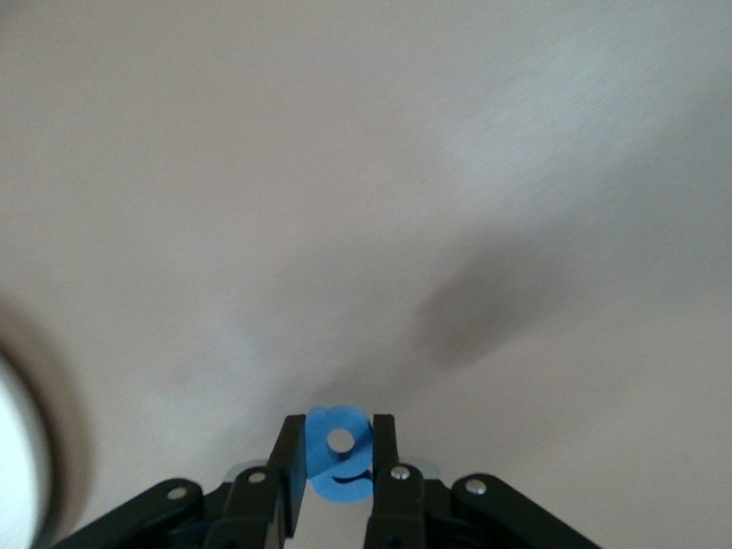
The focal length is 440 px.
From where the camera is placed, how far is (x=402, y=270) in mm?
216

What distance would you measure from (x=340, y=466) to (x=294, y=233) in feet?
0.388

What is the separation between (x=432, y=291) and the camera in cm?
21.5

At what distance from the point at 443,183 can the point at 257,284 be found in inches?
4.24

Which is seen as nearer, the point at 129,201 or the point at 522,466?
the point at 522,466

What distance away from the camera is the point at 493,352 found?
0.213 m

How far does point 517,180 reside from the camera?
0.657 ft

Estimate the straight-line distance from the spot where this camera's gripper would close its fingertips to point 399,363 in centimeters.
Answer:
6.7

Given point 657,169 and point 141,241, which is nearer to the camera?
point 657,169

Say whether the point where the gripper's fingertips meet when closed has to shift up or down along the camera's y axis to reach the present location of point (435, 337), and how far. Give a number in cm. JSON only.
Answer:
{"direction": "up", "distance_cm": 2.9}

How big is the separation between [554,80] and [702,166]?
2.83 inches

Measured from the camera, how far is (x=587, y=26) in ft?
0.612

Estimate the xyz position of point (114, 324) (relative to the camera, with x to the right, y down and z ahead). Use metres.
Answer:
(-0.147, 0.028, 0.255)

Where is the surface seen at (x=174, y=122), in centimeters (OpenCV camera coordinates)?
(-10.2, -8.1, 23.1)

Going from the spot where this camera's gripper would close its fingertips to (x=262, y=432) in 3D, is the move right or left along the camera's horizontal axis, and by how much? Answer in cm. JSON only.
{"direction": "left", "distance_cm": 4.8}

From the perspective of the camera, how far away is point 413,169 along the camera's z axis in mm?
209

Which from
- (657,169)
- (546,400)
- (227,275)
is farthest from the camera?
(227,275)

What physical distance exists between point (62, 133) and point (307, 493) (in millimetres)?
243

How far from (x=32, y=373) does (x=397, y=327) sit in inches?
9.13

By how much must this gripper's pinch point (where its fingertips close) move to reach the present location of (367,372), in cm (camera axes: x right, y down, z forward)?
(1.1, -1.1, 6.3)

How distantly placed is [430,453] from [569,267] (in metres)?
0.115

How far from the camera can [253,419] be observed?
9.63 inches

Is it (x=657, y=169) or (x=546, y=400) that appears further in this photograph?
(x=546, y=400)

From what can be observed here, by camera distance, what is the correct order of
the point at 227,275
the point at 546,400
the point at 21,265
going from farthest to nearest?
the point at 21,265, the point at 227,275, the point at 546,400

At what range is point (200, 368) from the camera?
247 mm

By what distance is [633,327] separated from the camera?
198 mm

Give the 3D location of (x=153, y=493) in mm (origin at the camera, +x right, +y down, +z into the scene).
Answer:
(-53, 54, 108)
